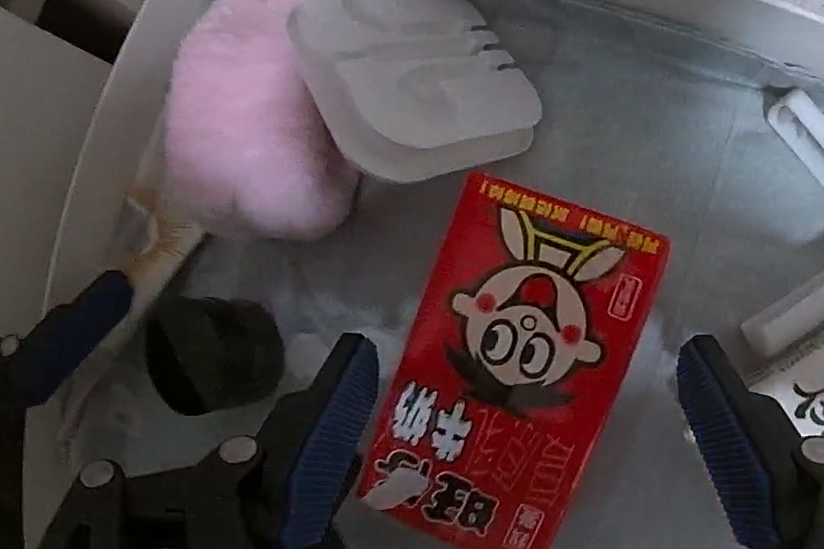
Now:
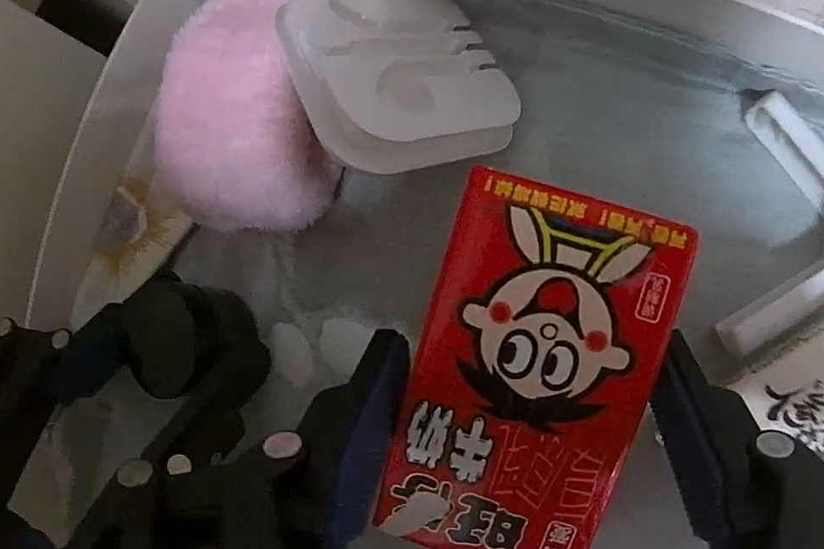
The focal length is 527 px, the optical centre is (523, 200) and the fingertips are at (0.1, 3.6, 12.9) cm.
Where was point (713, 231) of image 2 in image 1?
[736, 231]
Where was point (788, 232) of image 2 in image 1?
[810, 229]
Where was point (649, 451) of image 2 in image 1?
[677, 457]
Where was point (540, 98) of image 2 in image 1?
[561, 99]
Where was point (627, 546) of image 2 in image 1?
[662, 542]
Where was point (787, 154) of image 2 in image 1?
[810, 151]
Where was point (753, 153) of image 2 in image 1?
[775, 151]
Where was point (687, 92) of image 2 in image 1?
[709, 91]
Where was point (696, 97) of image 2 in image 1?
[718, 95]
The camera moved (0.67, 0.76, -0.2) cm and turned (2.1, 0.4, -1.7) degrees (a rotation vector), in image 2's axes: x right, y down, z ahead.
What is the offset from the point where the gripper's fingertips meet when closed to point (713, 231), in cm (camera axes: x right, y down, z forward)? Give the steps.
Match in image 1: (736, 231)
Lens distortion: small
With the camera's turn undone = (736, 231) rotated by (-2.1, -0.4, 1.7) degrees = (731, 257)
Shift in y = 257 - 231 = 26 px
Pixels from centre = 257 - 200 = 57 px
Depth = (focal length · move down - pixels from centre · move ahead) / shift = (527 · 0.76 - 57 · (-0.2)) / 26 = (400.52 - (-11.4)) / 26 = 411.92 / 26 = 15.8 cm
Right of the camera ≈ 6.0 cm
Down from the camera ≈ 1.0 cm
Offset = (right, down, depth) - fingertips = (6.0, 1.0, 15.8) - (0.1, 3.6, 12.9) = (5.9, -2.6, 2.9) cm
Between the fingers? no
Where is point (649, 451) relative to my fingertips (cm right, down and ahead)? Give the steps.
Match in image 1: (677, 457)
Lens distortion: too large to triangulate
Estimated depth ≈ 14.5 cm
Right of the camera ≈ 3.9 cm
Down from the camera ≈ 7.7 cm
Offset = (right, down, depth) - fingertips = (3.9, 7.7, 14.5) - (0.1, 3.6, 12.9) = (3.8, 4.1, 1.6) cm
Between the fingers? no
